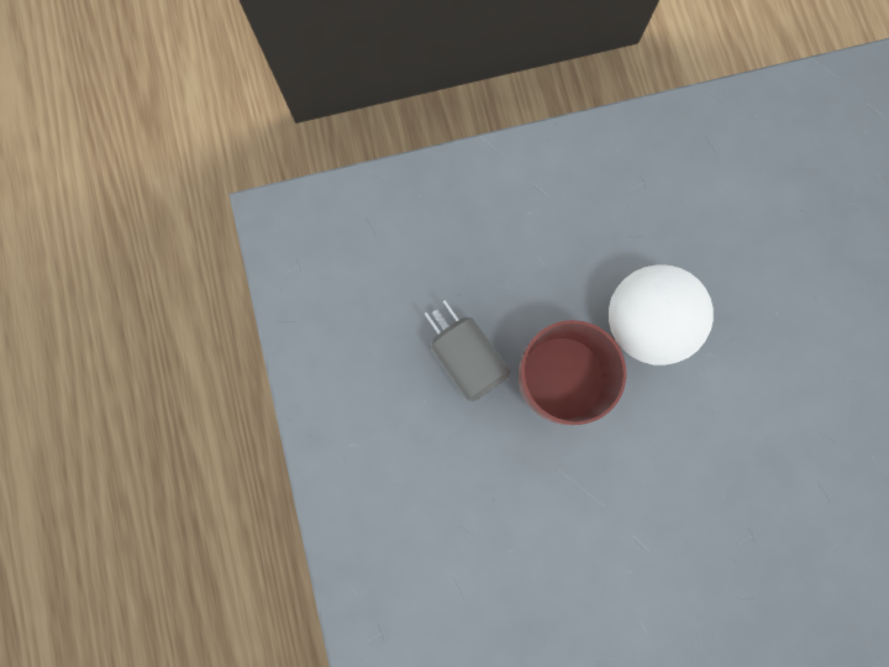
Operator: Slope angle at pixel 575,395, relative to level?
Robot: 0 deg
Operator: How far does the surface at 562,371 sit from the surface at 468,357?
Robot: 0.063m
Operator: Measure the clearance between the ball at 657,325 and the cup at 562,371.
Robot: 0.006m
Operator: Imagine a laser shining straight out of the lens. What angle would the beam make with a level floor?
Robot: 81 deg
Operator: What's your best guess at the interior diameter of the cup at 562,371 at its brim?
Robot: 0.053m
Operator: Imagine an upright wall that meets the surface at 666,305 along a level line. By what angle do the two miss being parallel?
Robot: 80 deg
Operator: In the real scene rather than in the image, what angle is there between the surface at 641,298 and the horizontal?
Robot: 38 deg
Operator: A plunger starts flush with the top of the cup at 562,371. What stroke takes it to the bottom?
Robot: 0.037m
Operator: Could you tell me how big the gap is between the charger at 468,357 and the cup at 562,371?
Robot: 0.005m
